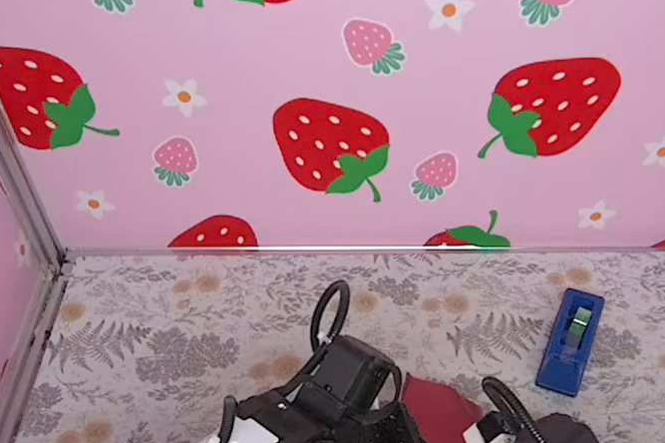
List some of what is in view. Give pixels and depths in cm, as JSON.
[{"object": "blue tape dispenser", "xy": [565, 358], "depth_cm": 102.0}]
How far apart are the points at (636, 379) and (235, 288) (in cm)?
63.7
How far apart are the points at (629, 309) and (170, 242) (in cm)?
77.5
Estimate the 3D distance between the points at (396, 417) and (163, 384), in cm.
45.0
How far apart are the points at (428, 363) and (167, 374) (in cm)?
38.9
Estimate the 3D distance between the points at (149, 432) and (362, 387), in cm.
45.7
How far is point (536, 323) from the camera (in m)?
1.149
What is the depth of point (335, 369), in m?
0.676
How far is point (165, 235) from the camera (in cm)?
124.9
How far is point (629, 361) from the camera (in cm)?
110.0
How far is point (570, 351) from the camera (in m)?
1.032
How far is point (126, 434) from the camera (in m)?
1.020
